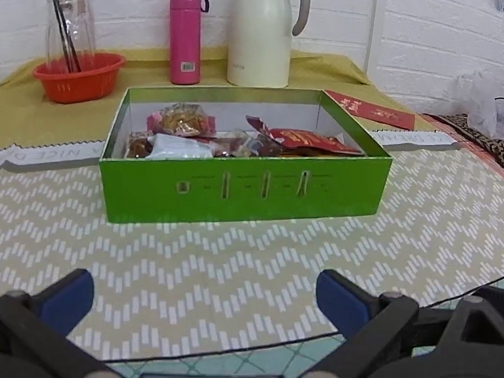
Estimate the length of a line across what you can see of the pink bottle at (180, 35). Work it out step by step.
True span ≈ 6.4 cm
Edge pixels: (169, 35), (201, 37)
Apparent span = √((201 − 169)² + (37 − 35)²) = 32 px
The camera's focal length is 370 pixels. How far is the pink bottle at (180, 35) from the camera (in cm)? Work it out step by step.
Depth = focal length × true span / apparent span = 370 × 6.4 / 32 = 74.0 cm
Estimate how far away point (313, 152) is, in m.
0.378
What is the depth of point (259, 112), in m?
0.514
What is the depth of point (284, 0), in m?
0.656
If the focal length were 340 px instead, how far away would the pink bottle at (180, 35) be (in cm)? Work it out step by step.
Depth = focal length × true span / apparent span = 340 × 6.4 / 32 = 68.0 cm
